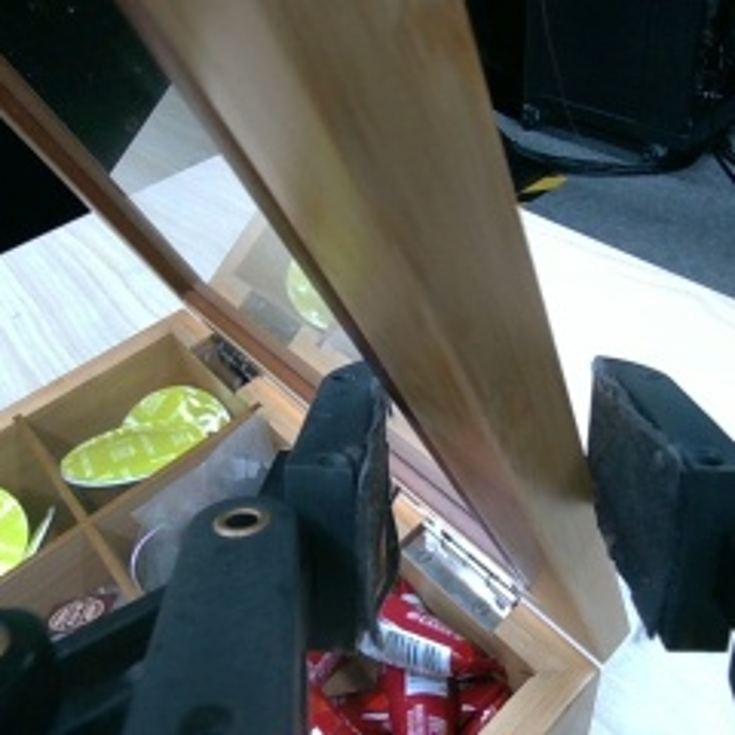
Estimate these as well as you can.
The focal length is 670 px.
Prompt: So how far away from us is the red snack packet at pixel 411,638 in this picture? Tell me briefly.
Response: Approximately 7.4 in.

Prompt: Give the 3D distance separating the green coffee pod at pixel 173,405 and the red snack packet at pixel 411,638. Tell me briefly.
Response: Roughly 6.2 in in a straight line.

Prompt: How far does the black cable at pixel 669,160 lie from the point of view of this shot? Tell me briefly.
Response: Somewhere near 65.5 in.

